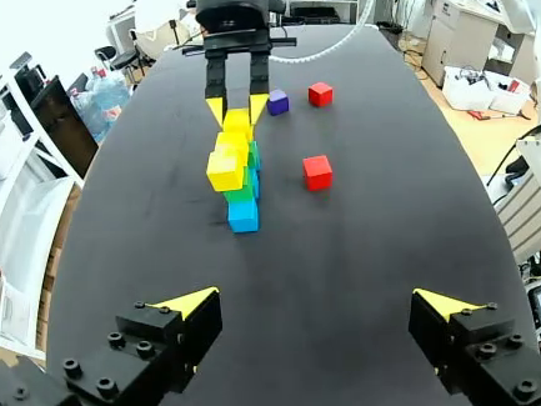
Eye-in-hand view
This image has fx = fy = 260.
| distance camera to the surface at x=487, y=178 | 1.15m |
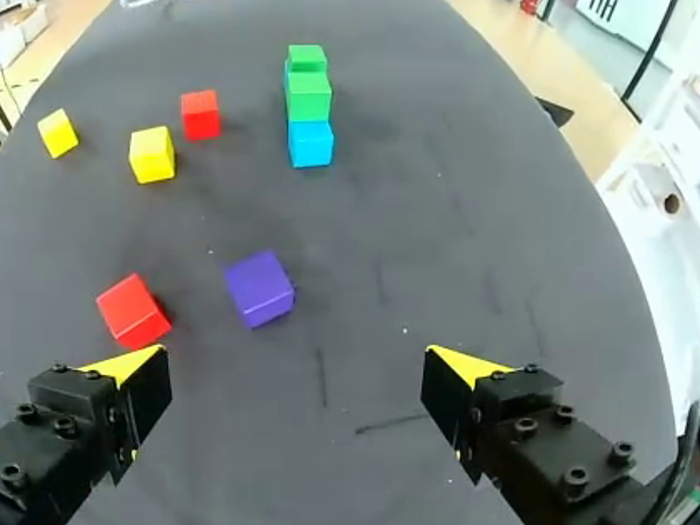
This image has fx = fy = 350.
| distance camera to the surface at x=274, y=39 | 0.37m |
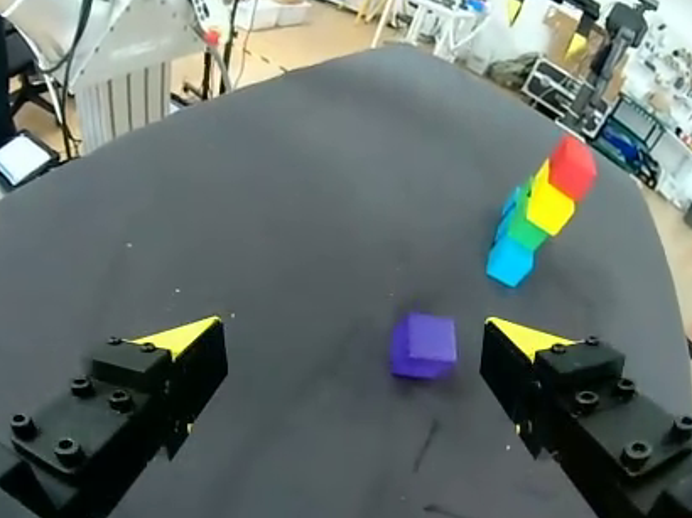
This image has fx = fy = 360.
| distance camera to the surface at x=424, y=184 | 0.35m |
